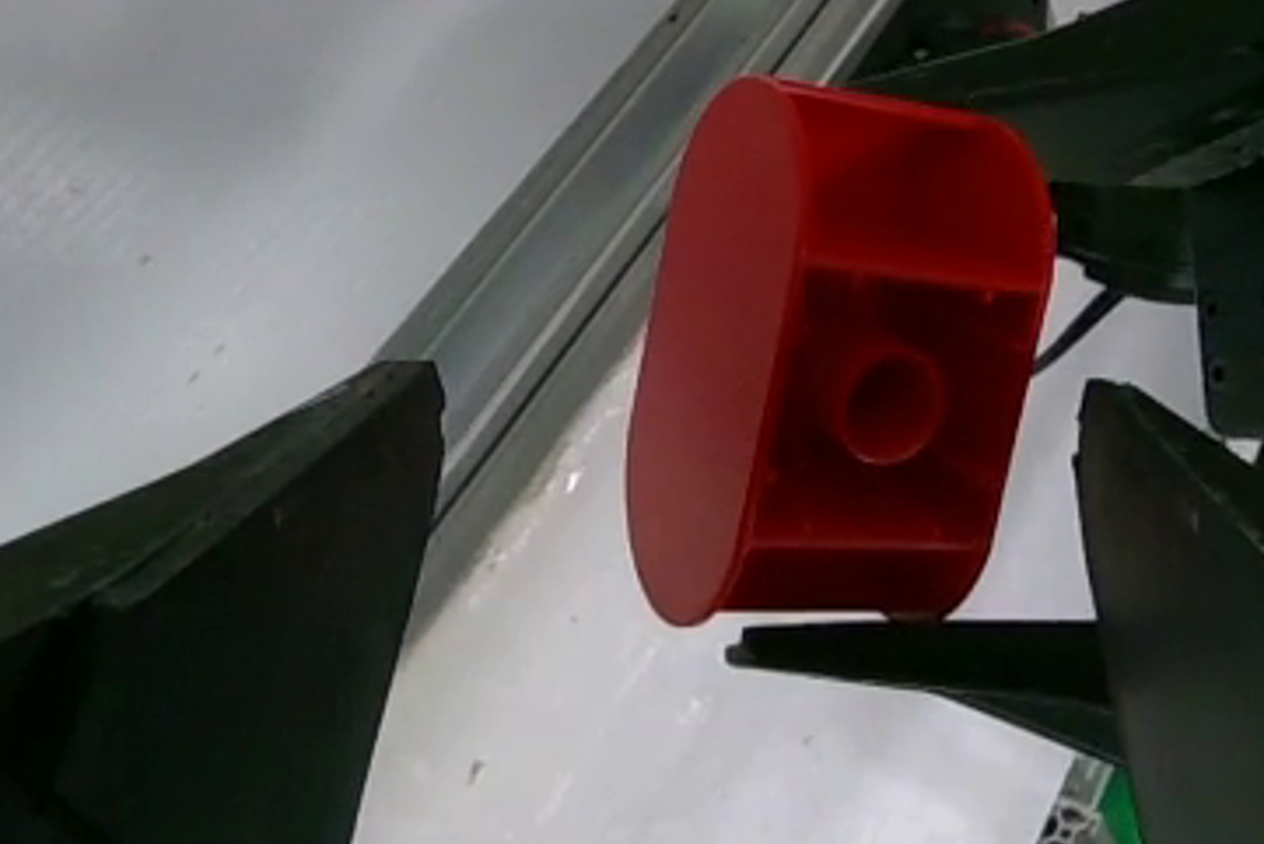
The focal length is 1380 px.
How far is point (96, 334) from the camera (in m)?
0.274
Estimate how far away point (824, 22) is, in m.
0.469
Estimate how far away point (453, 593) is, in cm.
36.4
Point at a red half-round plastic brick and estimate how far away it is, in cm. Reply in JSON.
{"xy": [856, 271], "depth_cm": 14.3}
